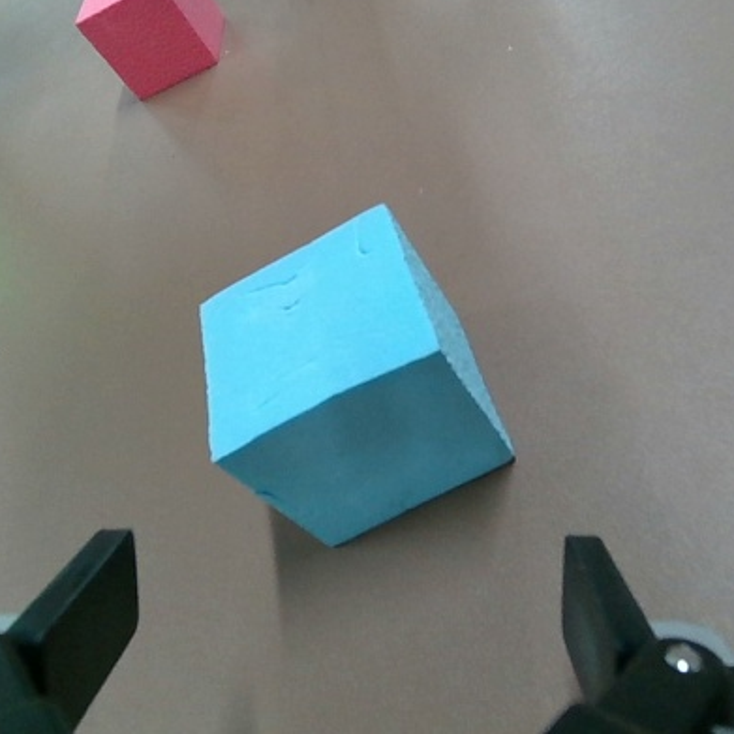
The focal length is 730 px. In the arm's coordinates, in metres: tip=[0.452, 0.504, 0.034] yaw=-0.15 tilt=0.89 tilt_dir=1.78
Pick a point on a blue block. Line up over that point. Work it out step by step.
Blue block: at (351, 413)
Where the gripper would land: (428, 602)
Offset right in the picture ~ 0.003 m
Offset up in the picture ~ 0.030 m
Picture right, in the arm's axes = (cos(yaw), sin(yaw)) = (cos(-0.15), sin(-0.15)) = (0.989, -0.149)
Picture up, in the arm's axes = (-sin(yaw), cos(yaw)) = (0.149, 0.989)
Move = offset right * picture right + offset up * picture up = 0.003 * (0.989, -0.149) + 0.030 * (0.149, 0.989) = (0.007, 0.029) m
Goal = tip + move = (0.452, 0.504) + (0.007, 0.029) = (0.459, 0.533) m
Length of the move = sqrt(0.007**2 + 0.029**2) = 0.030 m
Lined up before moving (within 0.02 m)? 0.030 >= 0.02, so no
